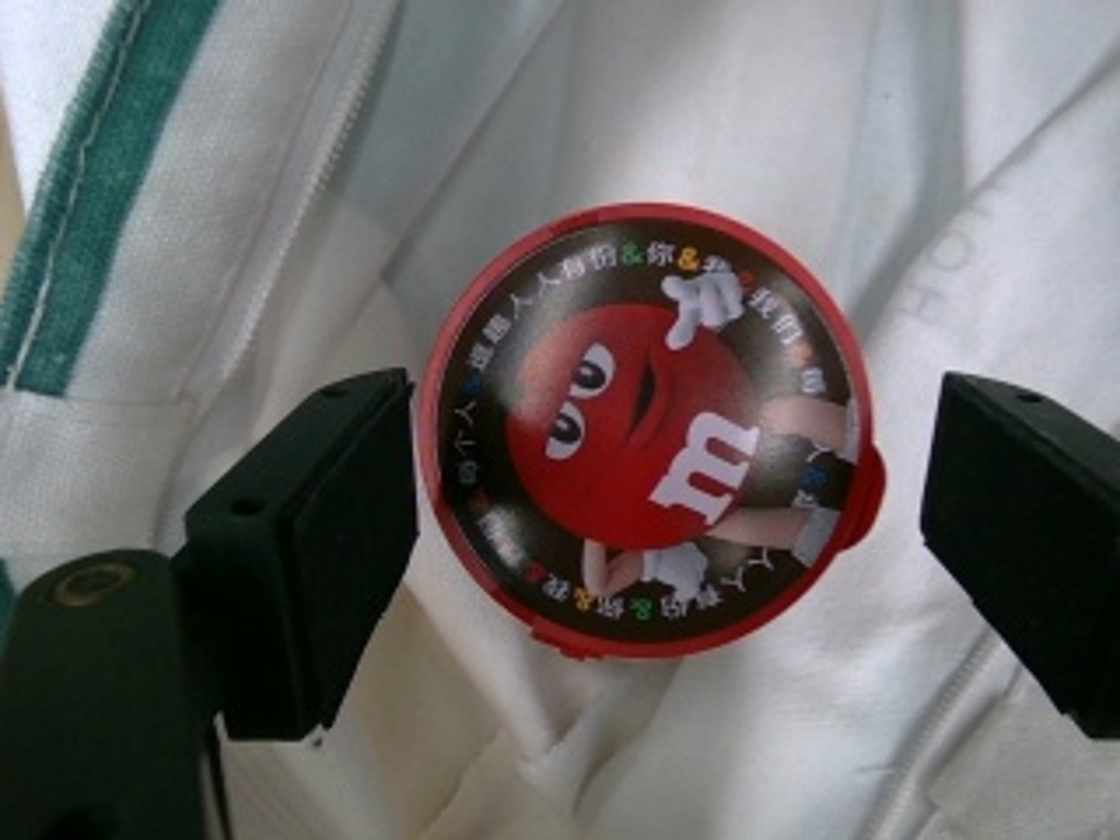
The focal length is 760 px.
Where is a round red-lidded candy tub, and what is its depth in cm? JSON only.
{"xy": [652, 428], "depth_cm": 10.5}
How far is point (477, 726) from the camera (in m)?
0.17
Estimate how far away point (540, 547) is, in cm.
10.7
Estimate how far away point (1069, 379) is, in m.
0.15
